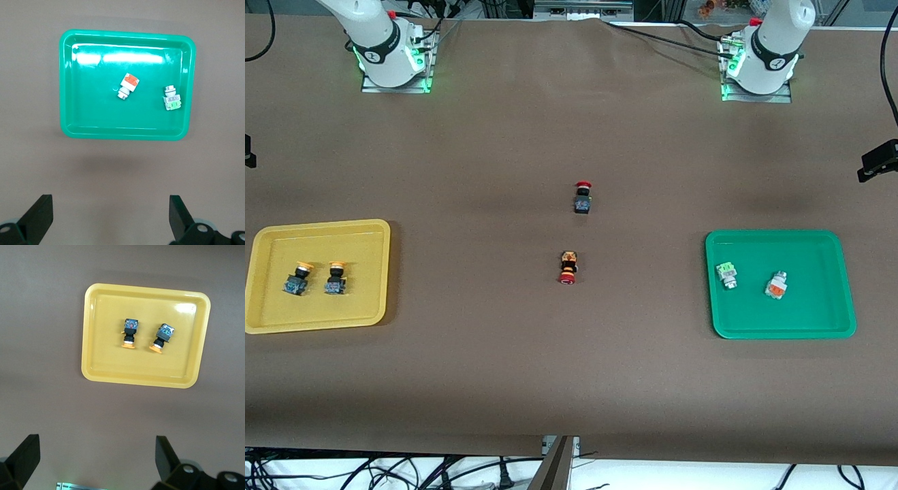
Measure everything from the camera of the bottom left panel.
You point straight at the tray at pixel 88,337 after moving 0.053 m to the left and 0.101 m up.
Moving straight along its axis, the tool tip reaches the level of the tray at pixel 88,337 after 0.406 m.
